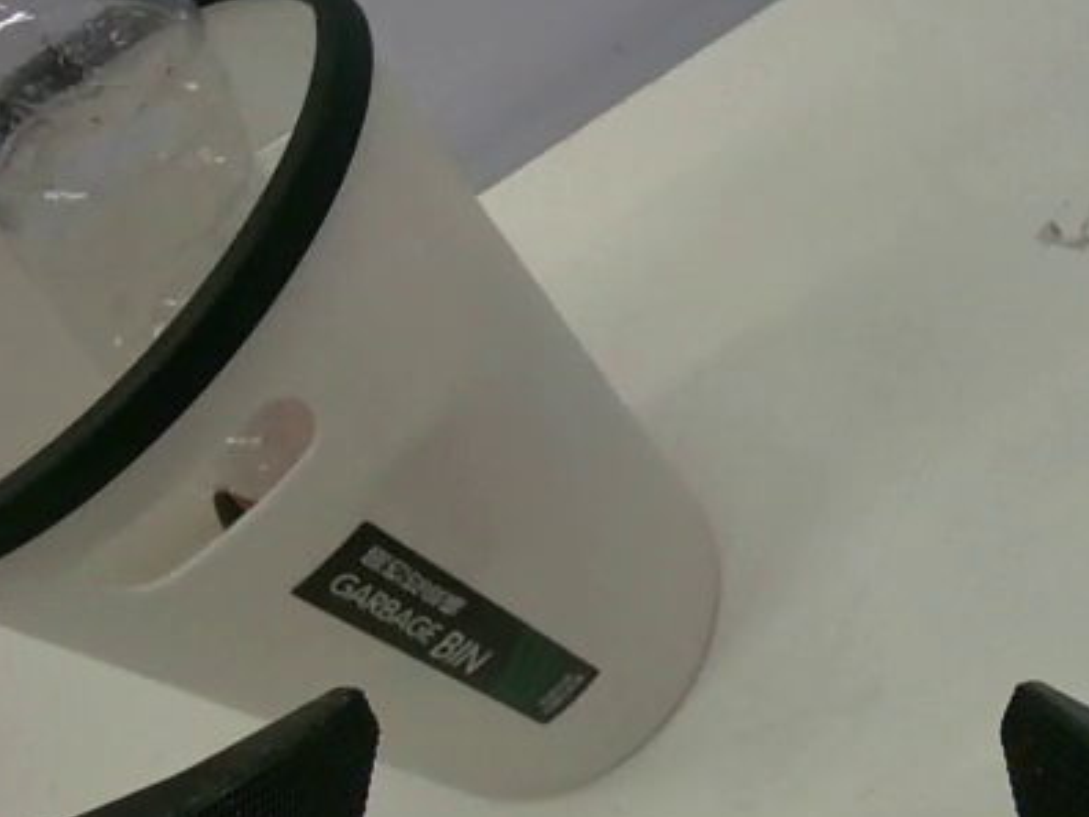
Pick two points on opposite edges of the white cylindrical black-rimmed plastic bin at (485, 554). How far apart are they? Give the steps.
Real size ≈ 15.4 cm
Edges: (14, 628), (529, 276)
Size in pixels = √((529 − 14)² + (628 − 276)²) = 624 px
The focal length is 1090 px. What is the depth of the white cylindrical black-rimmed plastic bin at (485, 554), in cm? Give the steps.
Distance from the camera = focal length × real size ÷ size in pixels = 1090 × 15.4 ÷ 624 = 26.9 cm
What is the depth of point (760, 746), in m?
0.393
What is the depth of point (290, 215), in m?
0.212
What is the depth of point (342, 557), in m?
0.263
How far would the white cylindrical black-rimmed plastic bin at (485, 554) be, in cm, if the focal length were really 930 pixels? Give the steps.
Distance from the camera = focal length × real size ÷ size in pixels = 930 × 15.4 ÷ 624 = 23.0 cm
